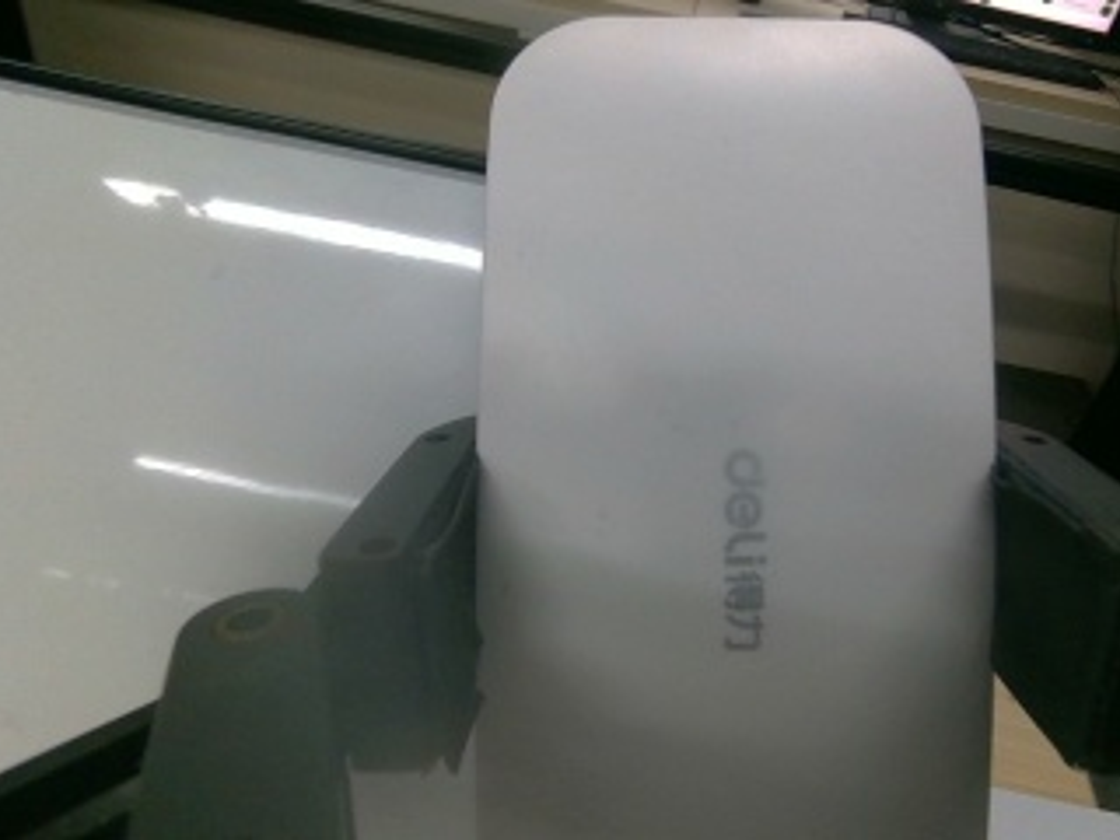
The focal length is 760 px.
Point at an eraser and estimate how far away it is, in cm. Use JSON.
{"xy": [729, 421], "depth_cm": 8.5}
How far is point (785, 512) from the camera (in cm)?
8.4
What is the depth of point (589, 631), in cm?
8.5
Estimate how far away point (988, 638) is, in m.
0.087
